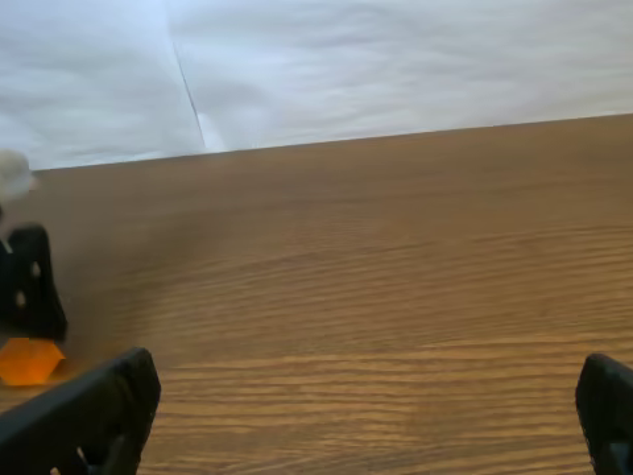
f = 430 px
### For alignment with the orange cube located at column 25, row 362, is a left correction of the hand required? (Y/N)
Y.

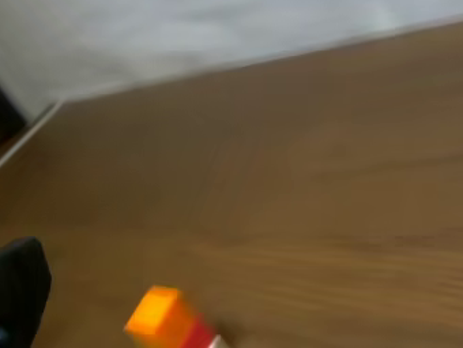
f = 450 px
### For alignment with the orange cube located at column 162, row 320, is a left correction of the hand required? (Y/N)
Y.

